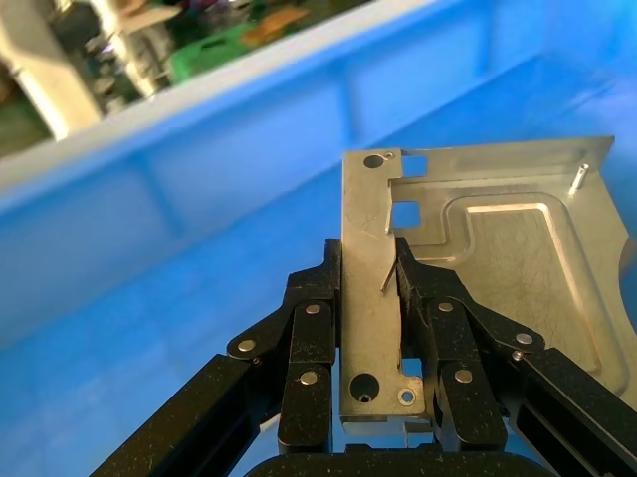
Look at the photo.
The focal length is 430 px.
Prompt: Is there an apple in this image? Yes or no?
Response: no

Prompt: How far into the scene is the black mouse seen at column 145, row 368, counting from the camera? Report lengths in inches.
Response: I don't see any black mouse in this image.

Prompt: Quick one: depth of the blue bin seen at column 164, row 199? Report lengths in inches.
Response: Roughly 9.6 inches.

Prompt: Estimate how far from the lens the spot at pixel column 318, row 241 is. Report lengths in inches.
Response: I'd say 10.1 inches.

